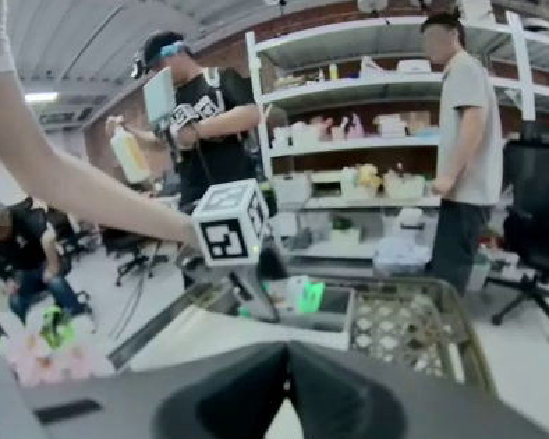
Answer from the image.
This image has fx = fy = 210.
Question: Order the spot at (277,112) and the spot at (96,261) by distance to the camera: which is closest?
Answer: The spot at (277,112), it seems.

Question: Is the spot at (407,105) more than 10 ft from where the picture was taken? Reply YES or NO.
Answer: NO.

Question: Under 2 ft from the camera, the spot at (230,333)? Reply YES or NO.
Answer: YES.

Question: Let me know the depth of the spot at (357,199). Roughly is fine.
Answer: 5 ft or so.

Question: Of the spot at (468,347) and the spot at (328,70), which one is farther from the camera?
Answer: The spot at (328,70) is the more distant one.

